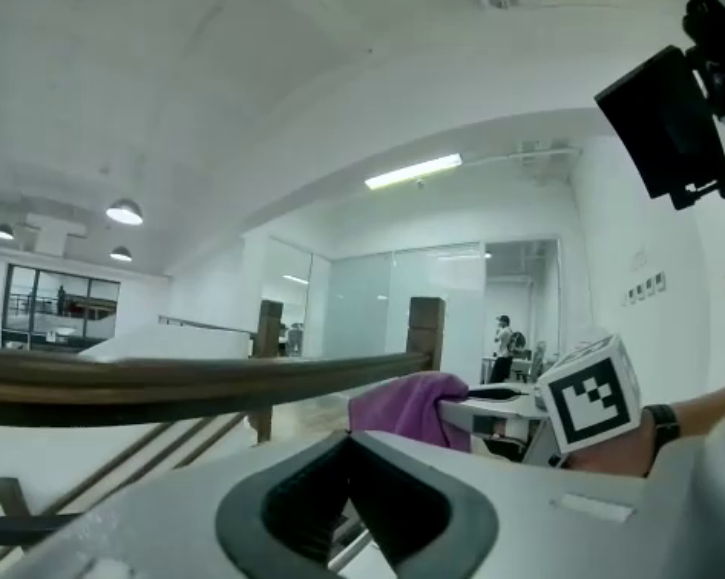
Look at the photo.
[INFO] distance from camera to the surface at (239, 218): 2.22 m
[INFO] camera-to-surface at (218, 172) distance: 3.10 m
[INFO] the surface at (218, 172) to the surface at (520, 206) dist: 4.24 m
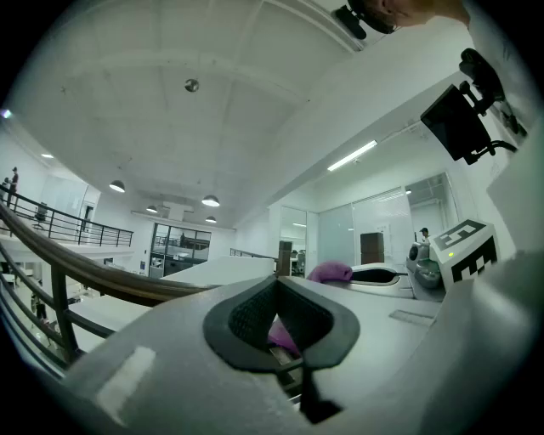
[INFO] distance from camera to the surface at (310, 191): 3.77 m
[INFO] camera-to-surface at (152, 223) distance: 5.24 m
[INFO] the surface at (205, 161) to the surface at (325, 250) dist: 4.31 m
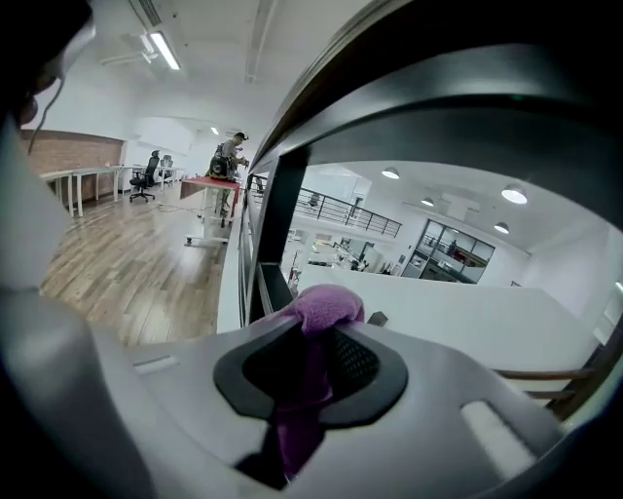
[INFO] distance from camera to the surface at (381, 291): 1.59 m
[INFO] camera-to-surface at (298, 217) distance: 4.24 m
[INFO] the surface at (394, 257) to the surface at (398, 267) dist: 0.52 m
